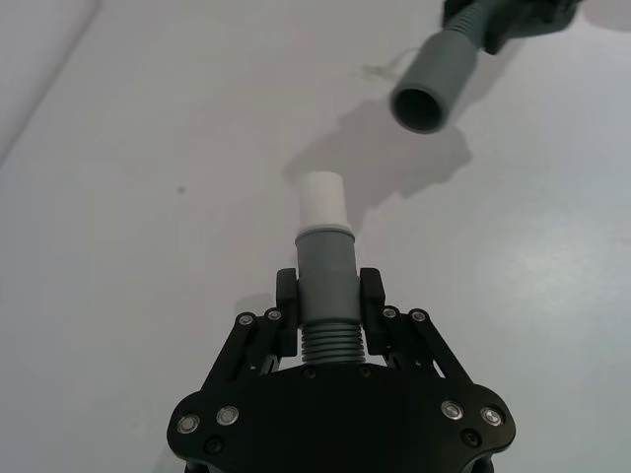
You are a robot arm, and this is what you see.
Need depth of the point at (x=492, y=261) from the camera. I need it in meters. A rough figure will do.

0.24 meters

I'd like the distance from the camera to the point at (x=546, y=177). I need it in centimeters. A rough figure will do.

27 centimeters

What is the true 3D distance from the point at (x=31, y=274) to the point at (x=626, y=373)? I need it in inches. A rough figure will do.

14 inches

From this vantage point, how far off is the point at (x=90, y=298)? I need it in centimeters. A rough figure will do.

22 centimeters

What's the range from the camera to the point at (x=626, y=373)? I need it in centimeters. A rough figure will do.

21 centimeters

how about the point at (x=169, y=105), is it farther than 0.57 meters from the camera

no

